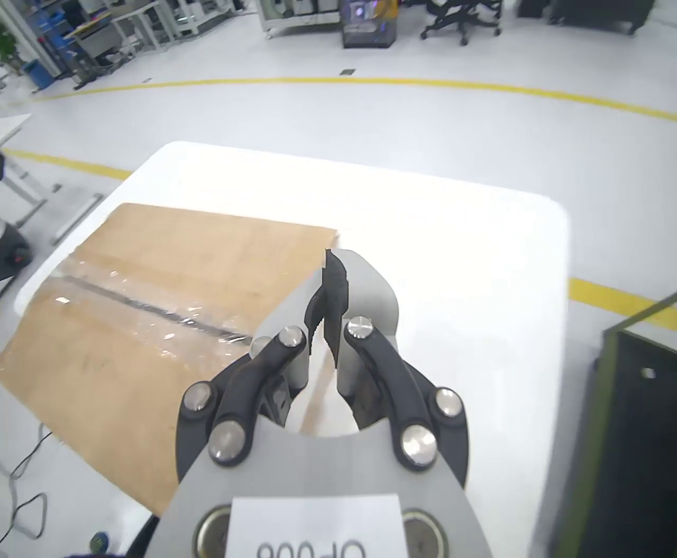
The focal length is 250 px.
From where the camera is, is the box located at column 159, row 297 the more distant one compared to pixel column 230, row 167? -> nope
How much distance lies between pixel column 230, row 167 and the box located at column 159, row 297, point to point? (in meters) Leave out the unit. -> 0.47
Of the two, pixel column 171, row 73 and pixel column 120, row 41, which is closest to the camera? -> pixel column 171, row 73
